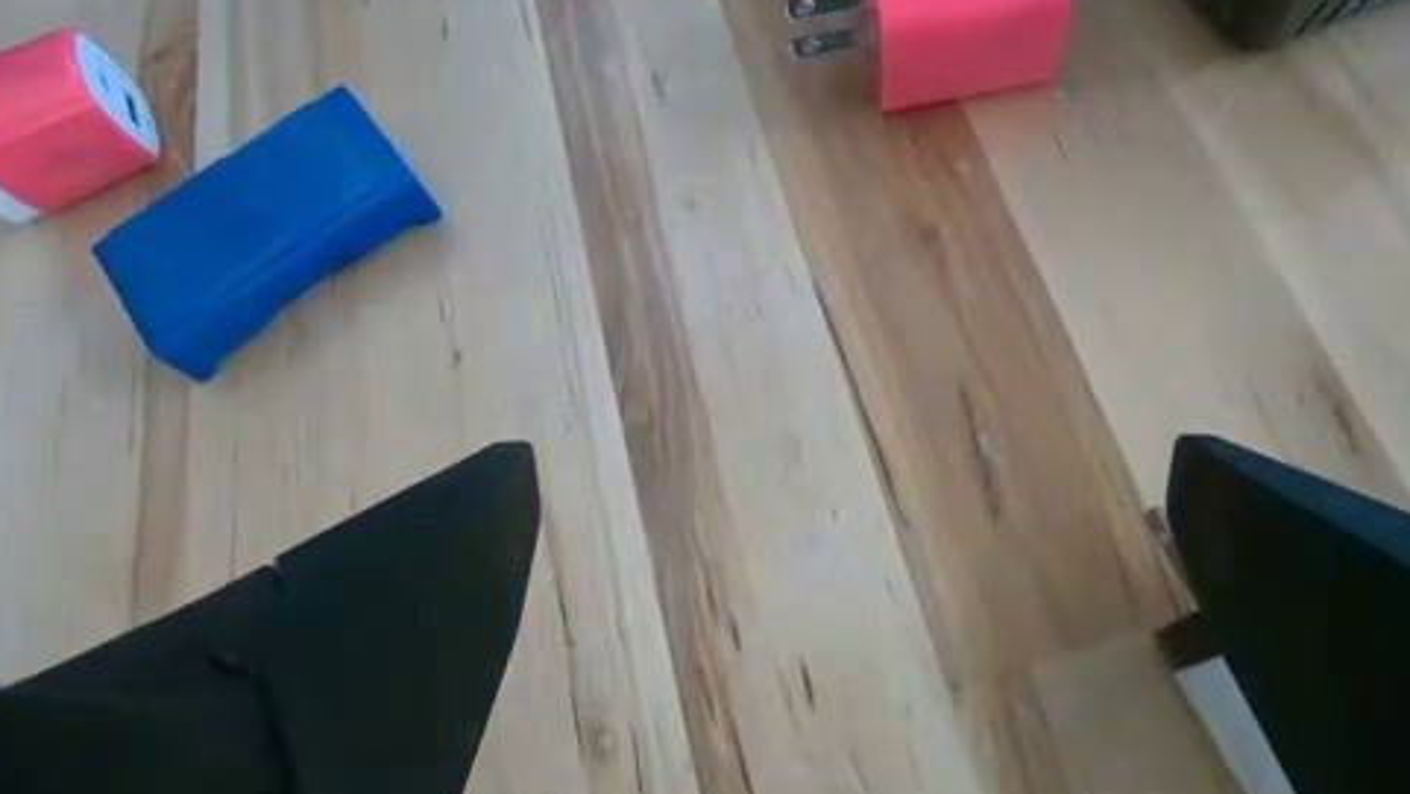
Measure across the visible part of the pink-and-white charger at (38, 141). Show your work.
Real span ≈ 3.5 cm
Endpoints: (6, 51), (62, 205)
Span in pixels = √((62 - 6)² + (205 - 51)²) = 164 px
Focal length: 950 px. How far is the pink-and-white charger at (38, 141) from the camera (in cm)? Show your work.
Distance from the camera = focal length · real span / span in pixels = 950 · 3.5 / 164 = 20.3 cm
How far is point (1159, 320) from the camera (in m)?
0.185
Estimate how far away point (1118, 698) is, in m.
0.156
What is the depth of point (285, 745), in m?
0.060
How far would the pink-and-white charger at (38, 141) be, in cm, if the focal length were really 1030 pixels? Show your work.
Distance from the camera = focal length · real span / span in pixels = 1030 · 3.5 / 164 = 22.0 cm
